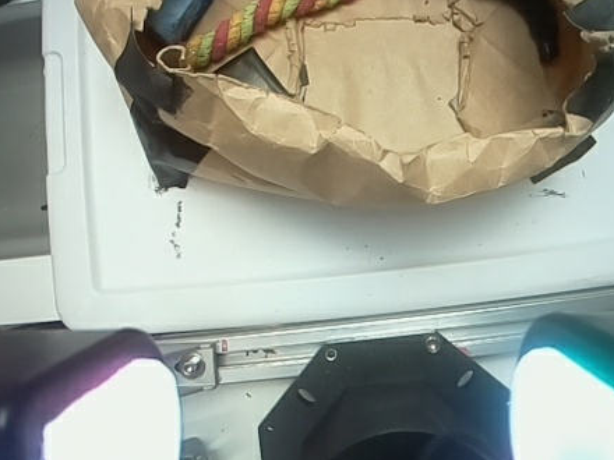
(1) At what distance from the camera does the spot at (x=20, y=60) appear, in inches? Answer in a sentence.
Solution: From the viewpoint of this photo, the spot at (x=20, y=60) is 12.8 inches away.
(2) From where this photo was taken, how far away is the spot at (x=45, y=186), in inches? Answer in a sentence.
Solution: The camera sees the spot at (x=45, y=186) at a depth of 12.7 inches.
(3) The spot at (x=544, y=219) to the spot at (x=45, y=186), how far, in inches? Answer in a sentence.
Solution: Going straight from the spot at (x=544, y=219) to the spot at (x=45, y=186) covers 13.4 inches.
